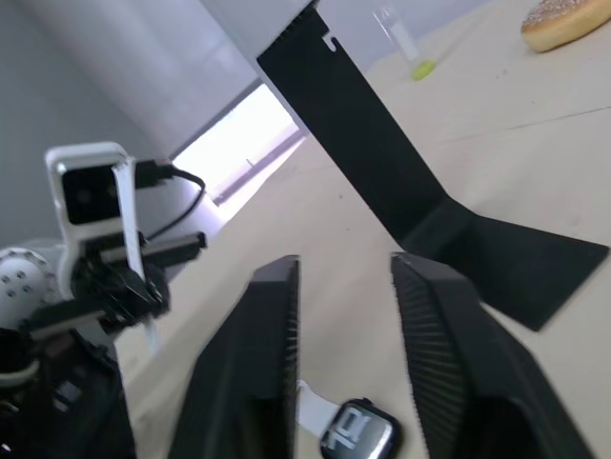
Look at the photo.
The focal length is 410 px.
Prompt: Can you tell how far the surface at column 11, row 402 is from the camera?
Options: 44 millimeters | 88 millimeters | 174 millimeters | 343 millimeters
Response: 343 millimeters

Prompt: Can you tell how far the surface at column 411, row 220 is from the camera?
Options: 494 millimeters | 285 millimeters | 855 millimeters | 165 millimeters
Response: 285 millimeters

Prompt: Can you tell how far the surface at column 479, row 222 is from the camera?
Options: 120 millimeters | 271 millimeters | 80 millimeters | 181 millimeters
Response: 271 millimeters

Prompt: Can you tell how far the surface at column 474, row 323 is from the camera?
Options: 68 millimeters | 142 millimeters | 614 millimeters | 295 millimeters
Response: 68 millimeters

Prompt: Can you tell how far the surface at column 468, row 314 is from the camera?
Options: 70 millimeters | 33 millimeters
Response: 70 millimeters

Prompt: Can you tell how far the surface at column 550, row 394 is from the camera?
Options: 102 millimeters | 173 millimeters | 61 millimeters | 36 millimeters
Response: 61 millimeters

